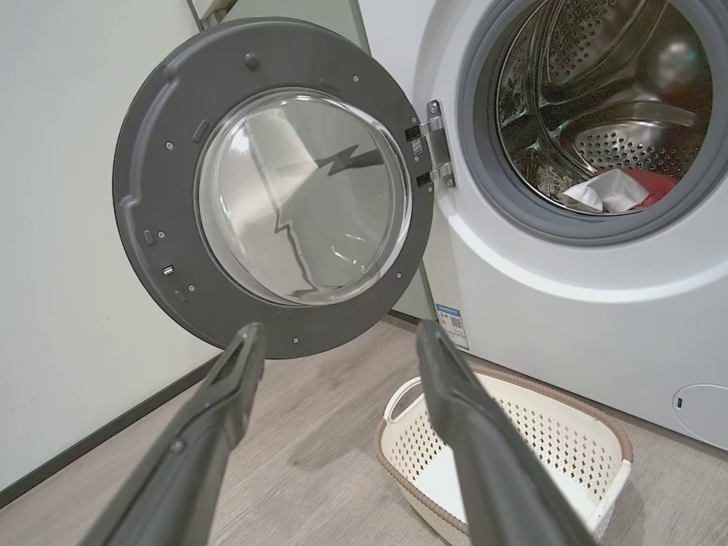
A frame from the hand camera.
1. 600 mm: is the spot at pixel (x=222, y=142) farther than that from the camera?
No.
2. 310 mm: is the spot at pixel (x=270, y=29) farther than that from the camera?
Yes.
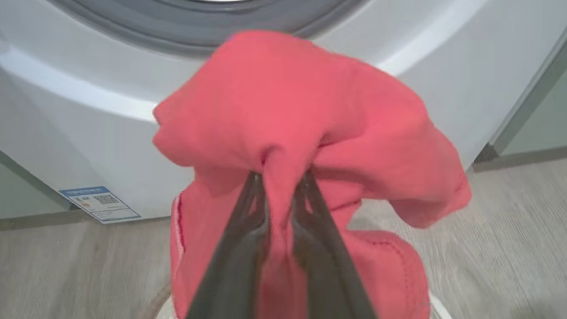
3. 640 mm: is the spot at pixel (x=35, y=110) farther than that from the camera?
No.
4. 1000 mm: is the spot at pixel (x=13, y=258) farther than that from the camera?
No.
